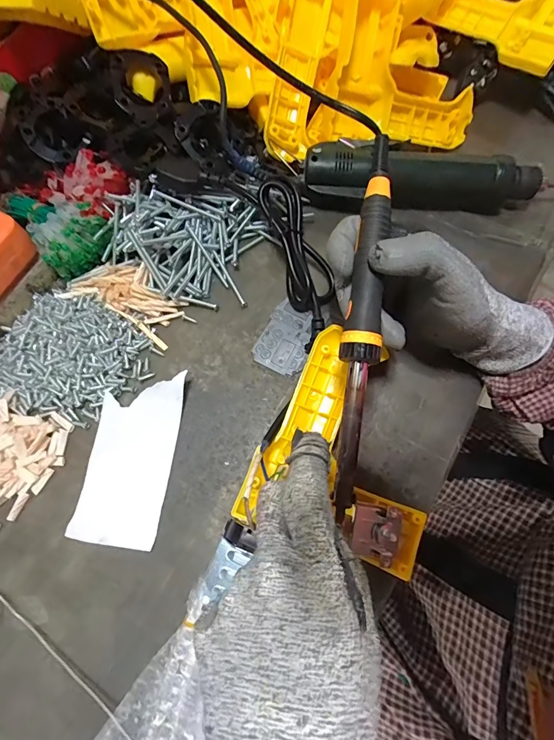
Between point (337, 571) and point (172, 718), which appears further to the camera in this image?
point (172, 718)

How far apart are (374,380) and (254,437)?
0.106m

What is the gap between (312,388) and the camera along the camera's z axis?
274 mm

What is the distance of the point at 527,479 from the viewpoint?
39.6cm

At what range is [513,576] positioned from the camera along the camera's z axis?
1.074 ft

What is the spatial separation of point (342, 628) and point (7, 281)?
0.329 metres

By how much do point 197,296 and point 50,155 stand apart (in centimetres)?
17.5

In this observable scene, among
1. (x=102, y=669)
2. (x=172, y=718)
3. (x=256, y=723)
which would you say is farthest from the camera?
(x=102, y=669)

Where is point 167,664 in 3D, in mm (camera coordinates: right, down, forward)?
(-66, 176, 224)

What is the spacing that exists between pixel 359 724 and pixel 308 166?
1.218 ft

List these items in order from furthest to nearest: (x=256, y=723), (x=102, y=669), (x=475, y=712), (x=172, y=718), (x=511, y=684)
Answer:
(x=475, y=712) > (x=511, y=684) > (x=102, y=669) > (x=172, y=718) > (x=256, y=723)

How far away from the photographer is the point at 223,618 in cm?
15.6

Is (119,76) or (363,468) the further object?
(119,76)

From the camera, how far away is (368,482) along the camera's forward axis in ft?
0.908

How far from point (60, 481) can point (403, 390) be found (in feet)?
0.896

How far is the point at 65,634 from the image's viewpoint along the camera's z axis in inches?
9.68

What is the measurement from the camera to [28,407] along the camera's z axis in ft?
0.971

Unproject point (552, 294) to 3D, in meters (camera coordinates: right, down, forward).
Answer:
(0.836, -0.228, 1.138)

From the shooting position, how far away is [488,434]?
442mm

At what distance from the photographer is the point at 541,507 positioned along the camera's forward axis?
36.6 cm

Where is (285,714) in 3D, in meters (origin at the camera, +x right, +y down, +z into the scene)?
(0.003, 0.125, 0.136)

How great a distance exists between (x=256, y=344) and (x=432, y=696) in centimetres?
35.4

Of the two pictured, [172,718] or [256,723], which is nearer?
[256,723]
